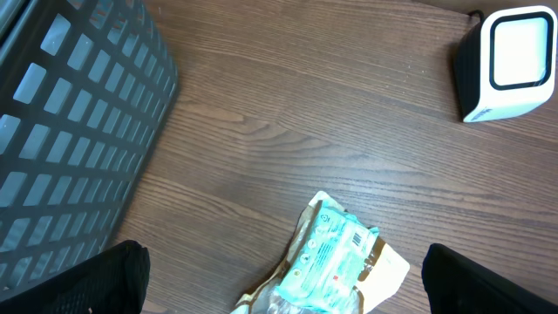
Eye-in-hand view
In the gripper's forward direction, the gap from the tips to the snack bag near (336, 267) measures 7 inches.
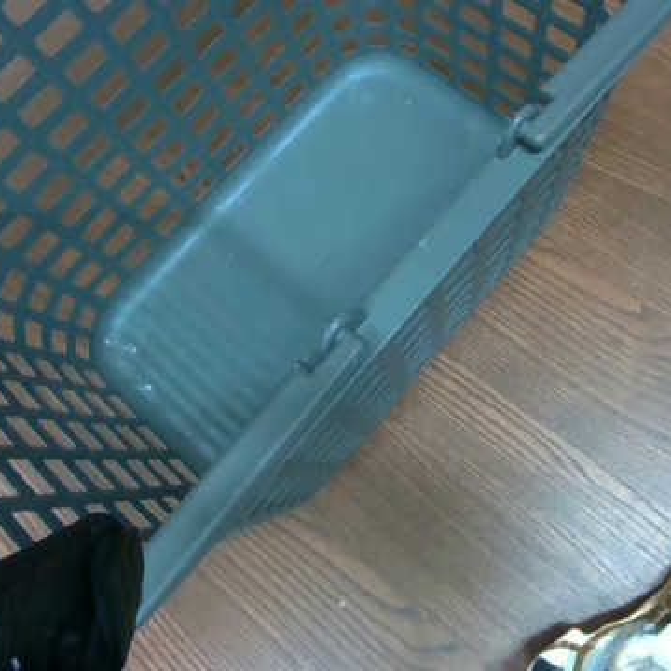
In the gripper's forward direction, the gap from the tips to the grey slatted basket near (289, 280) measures 15 inches.
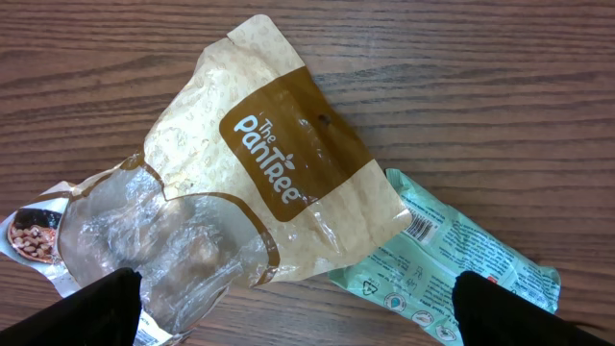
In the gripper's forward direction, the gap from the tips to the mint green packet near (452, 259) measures 3 inches.
